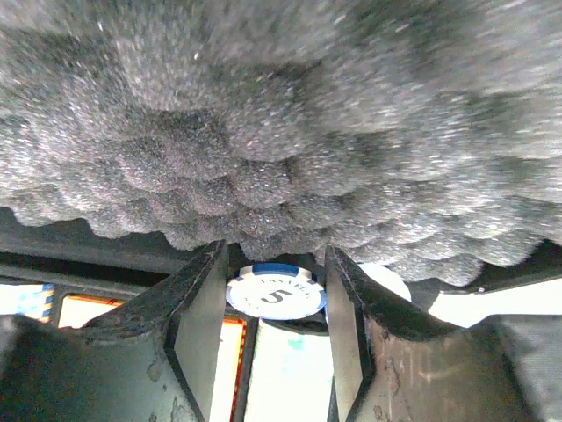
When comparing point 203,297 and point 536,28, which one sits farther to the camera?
point 203,297

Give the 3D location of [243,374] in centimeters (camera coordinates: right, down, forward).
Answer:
(-1.8, 7.9, 18.3)

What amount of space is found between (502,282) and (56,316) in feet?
0.664

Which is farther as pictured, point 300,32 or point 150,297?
point 150,297

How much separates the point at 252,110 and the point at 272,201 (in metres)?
0.041

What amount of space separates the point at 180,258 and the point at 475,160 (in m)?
0.130

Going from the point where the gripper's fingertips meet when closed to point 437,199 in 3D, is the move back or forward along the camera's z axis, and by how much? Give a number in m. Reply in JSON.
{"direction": "back", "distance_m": 0.050}

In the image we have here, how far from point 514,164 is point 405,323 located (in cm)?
4.7

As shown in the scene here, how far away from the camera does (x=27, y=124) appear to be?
0.102m

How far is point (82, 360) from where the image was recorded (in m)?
0.039

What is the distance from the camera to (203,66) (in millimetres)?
64

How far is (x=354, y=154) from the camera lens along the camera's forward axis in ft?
0.303

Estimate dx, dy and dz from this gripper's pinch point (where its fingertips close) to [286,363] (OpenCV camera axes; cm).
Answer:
(0.5, 5.0, 1.8)

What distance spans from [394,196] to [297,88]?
0.051 meters

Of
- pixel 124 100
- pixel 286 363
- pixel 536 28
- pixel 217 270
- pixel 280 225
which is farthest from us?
pixel 286 363

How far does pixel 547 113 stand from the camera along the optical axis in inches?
2.61

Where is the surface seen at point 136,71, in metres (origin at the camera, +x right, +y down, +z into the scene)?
(-0.025, -0.024, 0.066)

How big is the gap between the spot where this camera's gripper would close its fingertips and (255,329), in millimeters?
56

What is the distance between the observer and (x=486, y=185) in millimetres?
95

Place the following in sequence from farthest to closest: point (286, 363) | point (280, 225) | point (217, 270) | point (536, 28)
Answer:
1. point (286, 363)
2. point (280, 225)
3. point (217, 270)
4. point (536, 28)

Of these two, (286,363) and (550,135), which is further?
(286,363)

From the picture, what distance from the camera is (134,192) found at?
0.130 meters

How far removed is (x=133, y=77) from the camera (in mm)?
67

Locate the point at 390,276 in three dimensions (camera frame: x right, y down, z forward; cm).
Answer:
(5.0, 3.0, 17.2)

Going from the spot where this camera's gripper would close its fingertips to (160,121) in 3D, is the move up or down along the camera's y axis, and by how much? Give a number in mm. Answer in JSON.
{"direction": "up", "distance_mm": 37}

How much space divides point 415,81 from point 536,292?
8.33 inches

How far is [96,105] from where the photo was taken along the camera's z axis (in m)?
0.077
